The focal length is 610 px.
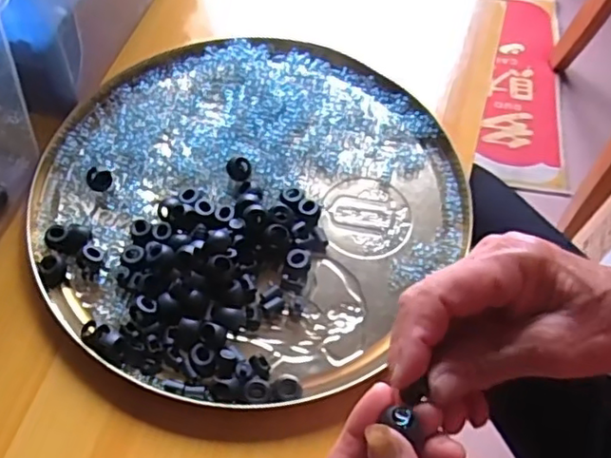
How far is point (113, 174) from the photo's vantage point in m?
0.432

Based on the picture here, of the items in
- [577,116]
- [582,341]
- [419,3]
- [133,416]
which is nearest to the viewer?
[582,341]

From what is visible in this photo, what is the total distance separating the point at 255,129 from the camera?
1.488ft

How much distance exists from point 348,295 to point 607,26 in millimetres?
1016

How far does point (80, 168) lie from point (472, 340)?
296 mm

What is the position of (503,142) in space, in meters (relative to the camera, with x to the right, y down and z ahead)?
(0.350, -0.153, 1.138)

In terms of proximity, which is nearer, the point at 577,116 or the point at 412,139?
the point at 412,139

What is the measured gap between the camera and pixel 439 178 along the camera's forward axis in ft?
1.501

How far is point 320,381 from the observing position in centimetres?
36.8

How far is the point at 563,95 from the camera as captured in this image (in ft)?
4.035

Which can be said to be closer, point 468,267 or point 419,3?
point 468,267

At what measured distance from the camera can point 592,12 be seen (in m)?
1.102

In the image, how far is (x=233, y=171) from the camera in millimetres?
428

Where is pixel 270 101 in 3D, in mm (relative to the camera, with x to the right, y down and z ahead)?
(-27, -96, 466)

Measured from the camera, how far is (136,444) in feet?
1.123

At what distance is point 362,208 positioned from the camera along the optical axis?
1.431ft

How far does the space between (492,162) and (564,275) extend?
2.797ft

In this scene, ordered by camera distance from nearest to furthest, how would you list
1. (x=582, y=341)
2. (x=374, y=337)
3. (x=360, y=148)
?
(x=582, y=341), (x=374, y=337), (x=360, y=148)

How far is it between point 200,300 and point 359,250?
4.50 inches

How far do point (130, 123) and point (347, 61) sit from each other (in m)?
0.178

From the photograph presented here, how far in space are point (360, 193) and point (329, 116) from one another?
0.068 meters

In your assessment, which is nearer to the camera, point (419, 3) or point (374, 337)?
point (374, 337)

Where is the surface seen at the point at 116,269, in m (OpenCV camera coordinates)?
(-0.123, 0.026, 0.390)
